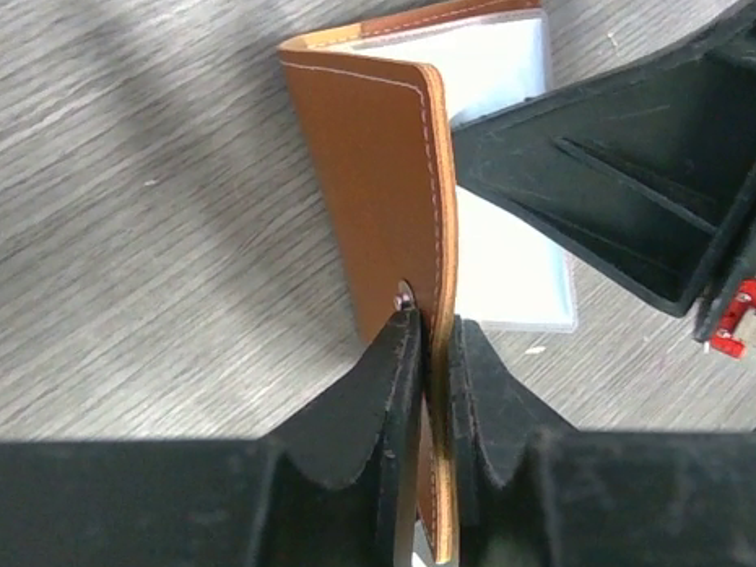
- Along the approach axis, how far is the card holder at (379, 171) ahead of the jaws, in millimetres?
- 22 mm more.
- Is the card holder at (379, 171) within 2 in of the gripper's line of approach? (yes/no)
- yes
